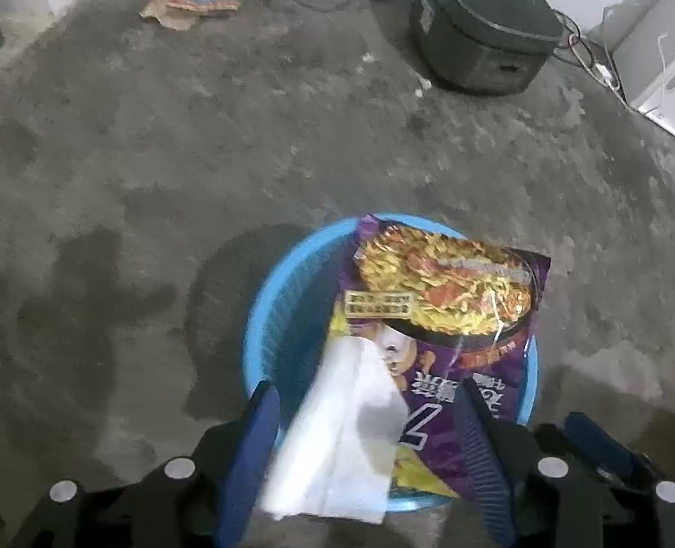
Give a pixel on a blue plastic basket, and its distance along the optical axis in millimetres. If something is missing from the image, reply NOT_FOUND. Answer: (259, 332), 313 millimeters
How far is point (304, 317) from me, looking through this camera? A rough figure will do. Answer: 381 millimeters
